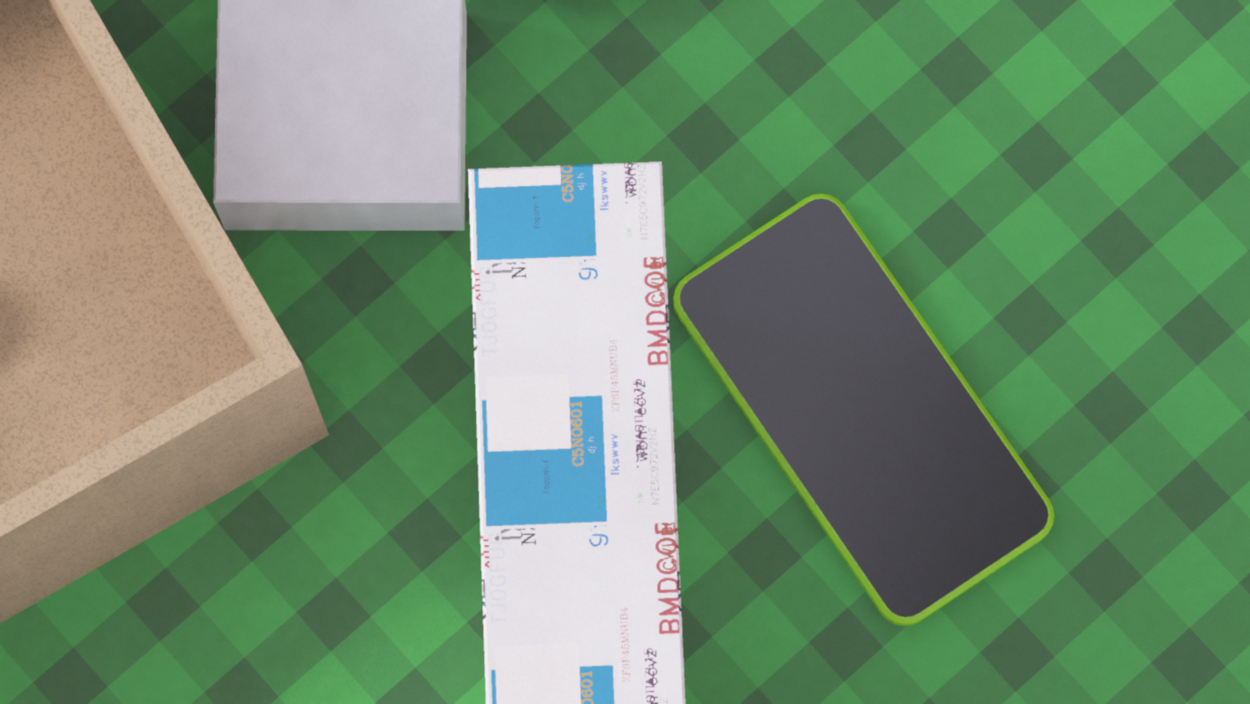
- depth reading for the box seen at (340, 114): 134cm
- camera depth of the phone seen at (863, 409): 136cm
- depth to point (736, 333): 136cm
- straight-line distance the box seen at (340, 114) to point (736, 333): 15cm
